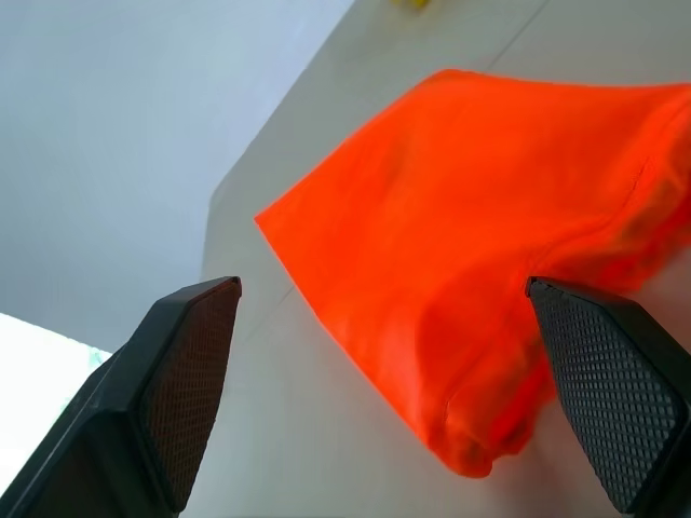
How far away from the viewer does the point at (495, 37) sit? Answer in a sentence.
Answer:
The range from the camera to the point at (495, 37) is 0.262m.
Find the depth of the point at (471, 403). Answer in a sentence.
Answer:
The distance from the camera to the point at (471, 403) is 0.101m.
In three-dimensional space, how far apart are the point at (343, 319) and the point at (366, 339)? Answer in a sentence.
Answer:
The point at (366, 339) lies at a distance from the point at (343, 319) of about 0.021m.
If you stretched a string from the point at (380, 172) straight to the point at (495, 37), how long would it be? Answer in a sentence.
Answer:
In the real scene, the point at (380, 172) and the point at (495, 37) are separated by 0.135m, point to point.
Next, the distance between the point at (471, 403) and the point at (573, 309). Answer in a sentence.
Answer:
The distance from the point at (471, 403) to the point at (573, 309) is 0.034m.
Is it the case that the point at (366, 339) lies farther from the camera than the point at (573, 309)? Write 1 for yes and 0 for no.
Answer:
1
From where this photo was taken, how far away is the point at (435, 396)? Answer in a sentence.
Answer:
In camera coordinates, the point at (435, 396) has a depth of 0.108m.
